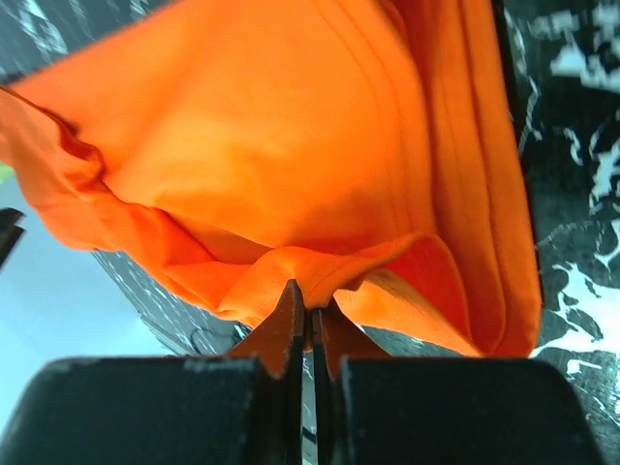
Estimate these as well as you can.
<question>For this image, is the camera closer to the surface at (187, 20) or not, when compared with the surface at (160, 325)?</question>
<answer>Yes.</answer>
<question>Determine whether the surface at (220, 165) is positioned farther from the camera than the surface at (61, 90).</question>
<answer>No.</answer>
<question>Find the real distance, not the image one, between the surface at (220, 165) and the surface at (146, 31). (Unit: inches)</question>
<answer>2.8 inches.</answer>
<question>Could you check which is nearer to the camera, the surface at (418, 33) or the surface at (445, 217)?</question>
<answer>The surface at (418, 33).</answer>
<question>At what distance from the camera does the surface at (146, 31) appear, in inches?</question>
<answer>7.0 inches.</answer>
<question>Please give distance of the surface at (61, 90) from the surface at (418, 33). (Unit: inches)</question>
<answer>10.3 inches.</answer>
